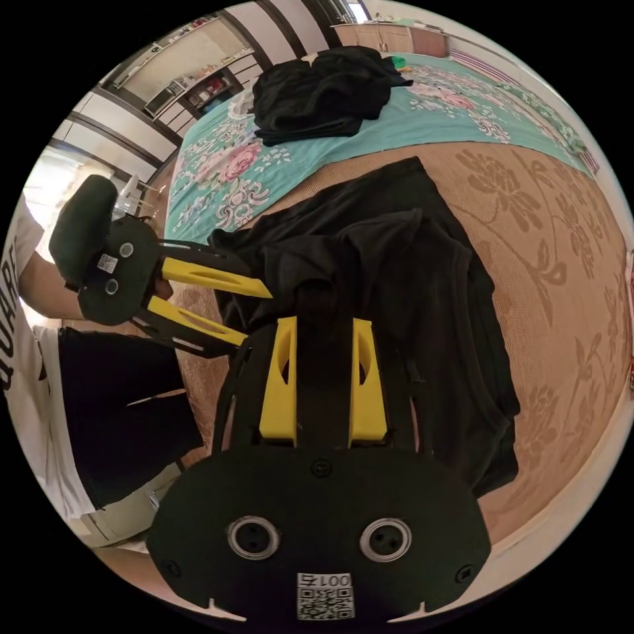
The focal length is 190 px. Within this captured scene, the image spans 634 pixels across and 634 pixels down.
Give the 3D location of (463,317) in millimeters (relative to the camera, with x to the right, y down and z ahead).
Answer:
(162, -7, 172)

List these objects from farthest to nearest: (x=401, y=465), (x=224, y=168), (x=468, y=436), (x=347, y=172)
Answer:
(x=224, y=168), (x=347, y=172), (x=468, y=436), (x=401, y=465)

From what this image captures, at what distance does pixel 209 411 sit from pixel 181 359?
0.100m

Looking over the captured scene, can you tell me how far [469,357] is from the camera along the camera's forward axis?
165 mm

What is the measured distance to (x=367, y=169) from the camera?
22.7 centimetres

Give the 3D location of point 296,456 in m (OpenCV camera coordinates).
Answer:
(-0.007, 0.040, 0.047)

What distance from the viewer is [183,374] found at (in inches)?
10.29

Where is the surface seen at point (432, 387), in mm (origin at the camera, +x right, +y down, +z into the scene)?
(127, 71, 178)

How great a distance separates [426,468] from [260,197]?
1.221 feet

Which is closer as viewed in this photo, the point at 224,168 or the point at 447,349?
the point at 447,349

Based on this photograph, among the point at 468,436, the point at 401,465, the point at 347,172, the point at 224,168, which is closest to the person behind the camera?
the point at 401,465

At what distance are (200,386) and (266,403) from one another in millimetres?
262

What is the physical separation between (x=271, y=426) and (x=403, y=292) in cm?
18.8

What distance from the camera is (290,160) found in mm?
263

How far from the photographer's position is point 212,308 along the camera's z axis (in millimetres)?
268

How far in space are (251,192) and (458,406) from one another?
0.451 meters

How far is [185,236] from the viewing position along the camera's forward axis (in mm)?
306

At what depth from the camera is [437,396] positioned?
0.176m

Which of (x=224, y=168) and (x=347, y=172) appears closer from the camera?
(x=347, y=172)

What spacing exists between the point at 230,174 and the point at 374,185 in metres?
0.315

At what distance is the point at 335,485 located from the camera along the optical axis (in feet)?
0.132

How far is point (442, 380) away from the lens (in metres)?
0.176

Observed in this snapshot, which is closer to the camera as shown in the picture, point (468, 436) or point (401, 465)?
point (401, 465)
